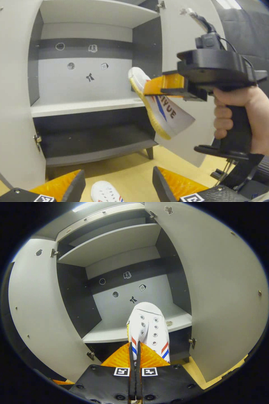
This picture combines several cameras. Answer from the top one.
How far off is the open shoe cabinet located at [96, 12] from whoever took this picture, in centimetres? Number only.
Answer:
41.8
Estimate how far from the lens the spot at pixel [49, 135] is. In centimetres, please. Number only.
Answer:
47.3
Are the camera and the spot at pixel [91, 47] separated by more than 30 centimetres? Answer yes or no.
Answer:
yes
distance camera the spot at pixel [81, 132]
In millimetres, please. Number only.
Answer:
547
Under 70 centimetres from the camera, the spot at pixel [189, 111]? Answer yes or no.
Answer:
yes
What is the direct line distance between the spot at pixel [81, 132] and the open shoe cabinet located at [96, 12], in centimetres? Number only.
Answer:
62.5
